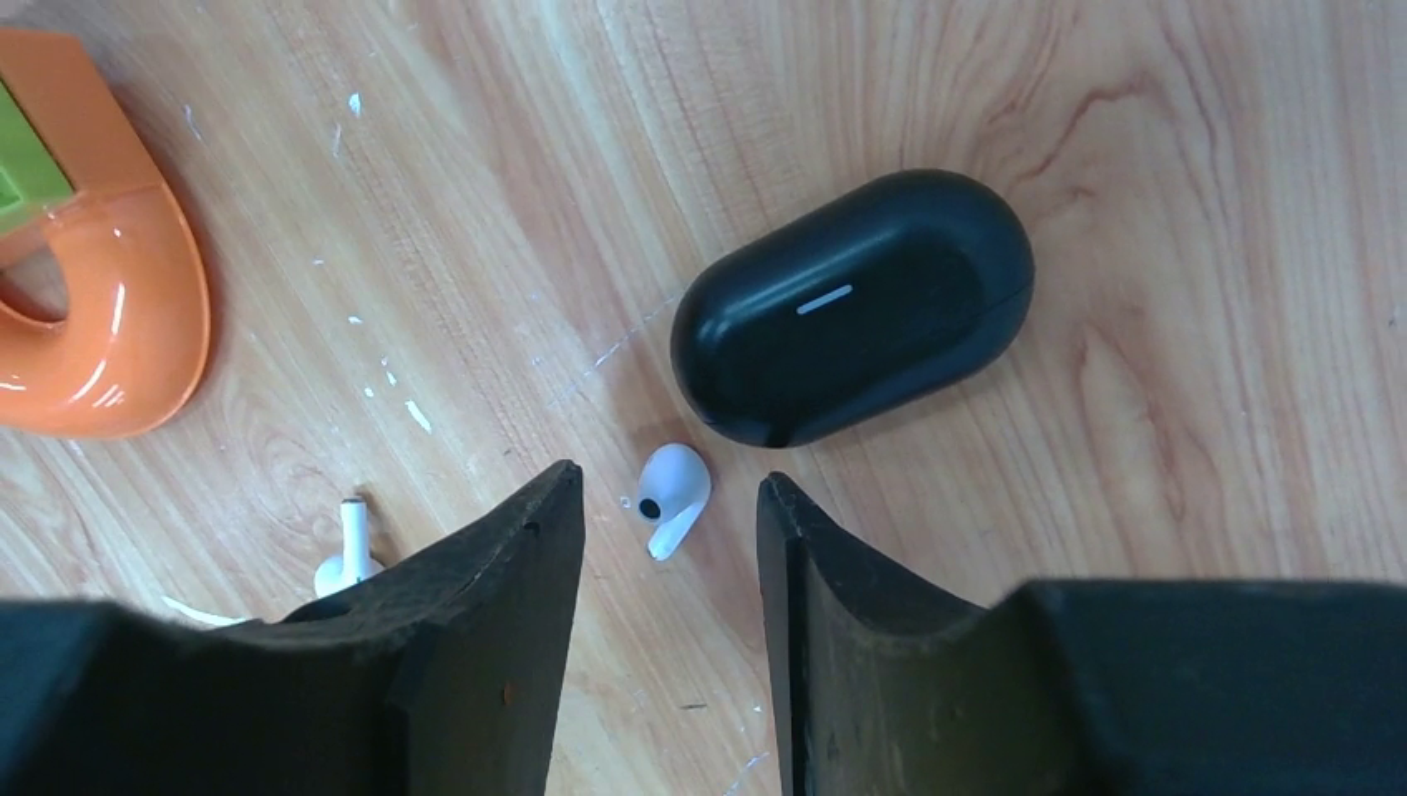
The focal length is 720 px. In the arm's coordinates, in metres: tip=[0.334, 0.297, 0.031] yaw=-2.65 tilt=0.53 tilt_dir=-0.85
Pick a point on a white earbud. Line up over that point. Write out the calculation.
White earbud: pixel (676, 481)
Where the gripper would land: (672, 467)
Error right in the image ≈ 0.001 m
Error up in the image ≈ -0.003 m
Image right, in the arm's axes = (cos(yaw), sin(yaw)) = (cos(-2.65), sin(-2.65)) = (-0.882, -0.472)
Image up, in the arm's axes = (-sin(yaw), cos(yaw)) = (0.472, -0.882)
Move = error right × image right + error up × image up = 0.001 × (-0.882, -0.472) + (-0.003) × (0.472, -0.882) = (-0.002, 0.002) m
Target = tip + move = (0.334, 0.297) + (-0.002, 0.002) = (0.332, 0.299) m
Length of the move = √((-0.002)² + 0.002²) = 0.003 m
Already lined up (within 0.02 m)? 0.003 < 0.02, so yes
